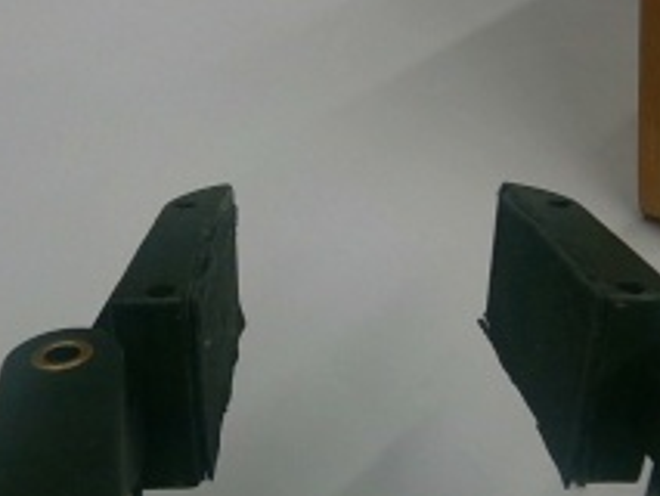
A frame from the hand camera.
Question: Camera-to-point at [450, 420] range?
Answer: 15.5 cm

Question: For this image, determine the depth of the point at [57, 218].
Answer: 18.9 cm

Question: Tell me: the point at [243, 354] or the point at [199, 168], which is nearer the camera?
Answer: the point at [243, 354]

Question: Tell me how far into the scene the point at [137, 398] sits, measured from the camera.
Answer: 8.1 cm

Question: What is the distance between the camera and the point at [646, 153]?
Answer: 19.2 cm

Question: What is the distance between the camera and the point at [323, 336]?
Answer: 16.9 cm

Question: Between the point at [57, 218] and the point at [323, 336], how far is it?
Answer: 8.3 cm

